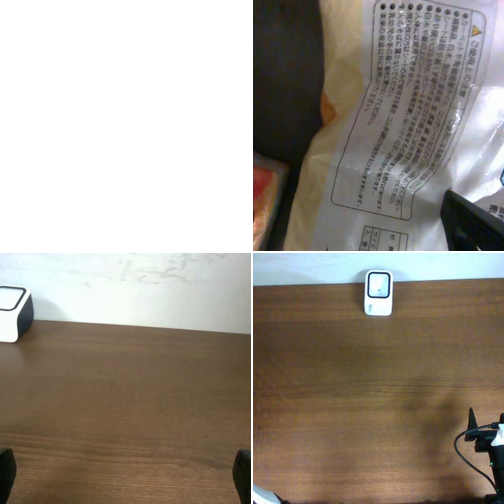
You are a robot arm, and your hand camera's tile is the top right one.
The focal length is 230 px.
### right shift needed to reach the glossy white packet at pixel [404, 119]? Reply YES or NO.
YES

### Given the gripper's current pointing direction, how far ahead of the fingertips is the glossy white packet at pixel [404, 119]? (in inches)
0.5 in

